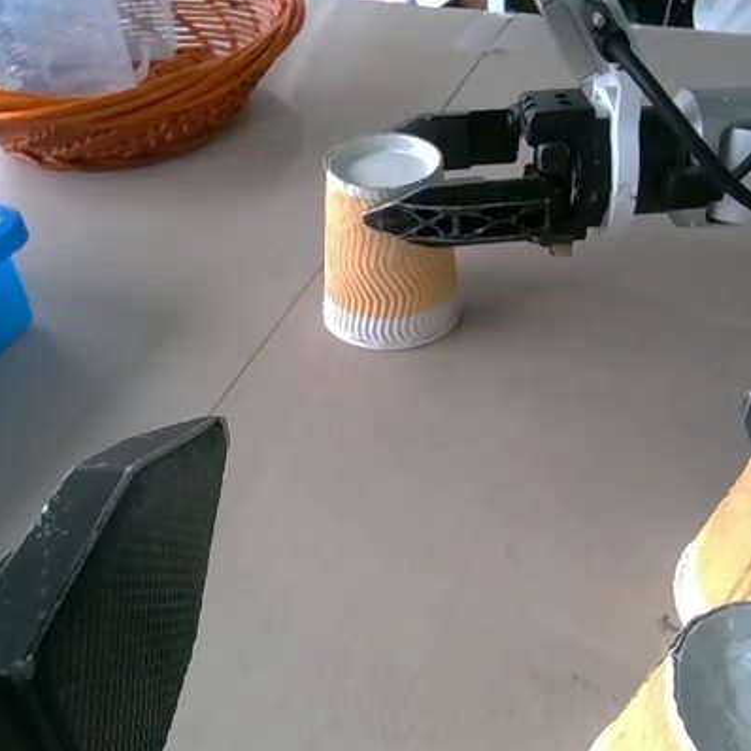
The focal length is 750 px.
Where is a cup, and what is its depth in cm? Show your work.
Location: (391, 297)
Edges: (392, 134), (392, 348)
Apparent size = 348 - 134 = 214 px
Actual size ≈ 10.0 cm
Distance from the camera = focal length × actual size / apparent size = 750 × 10.0 / 214 = 35.0 cm
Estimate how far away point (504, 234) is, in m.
0.322
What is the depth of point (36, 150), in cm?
48.7
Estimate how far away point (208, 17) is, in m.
0.589
